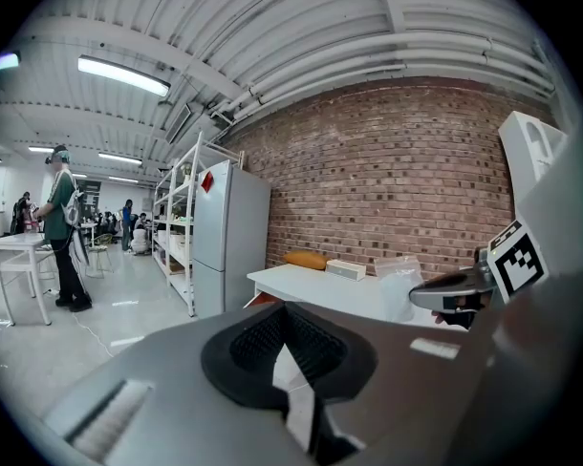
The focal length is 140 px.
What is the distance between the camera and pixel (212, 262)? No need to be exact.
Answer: It's 40 in away.
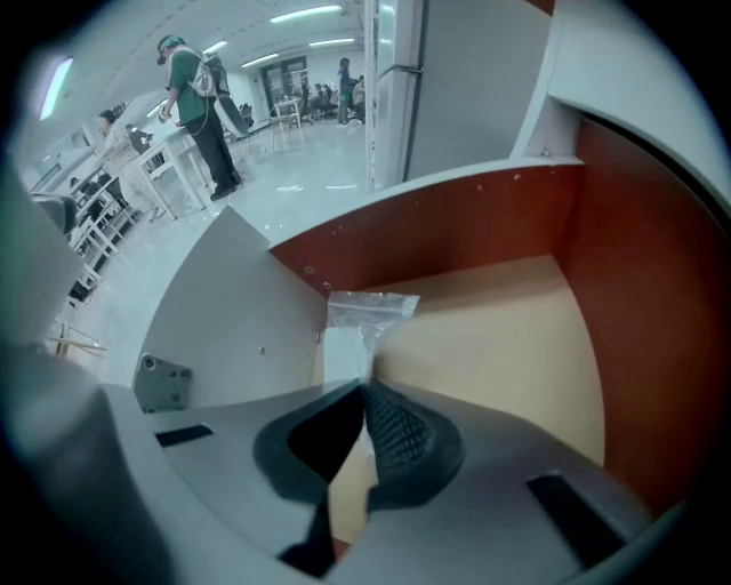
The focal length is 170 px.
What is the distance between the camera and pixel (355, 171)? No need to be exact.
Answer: It's 51 in away.
